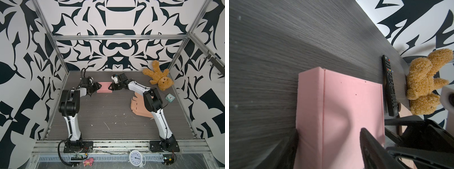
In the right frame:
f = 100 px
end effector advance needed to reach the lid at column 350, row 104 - 22 mm.
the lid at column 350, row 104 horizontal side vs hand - Right.
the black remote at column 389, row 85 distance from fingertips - 267 mm.
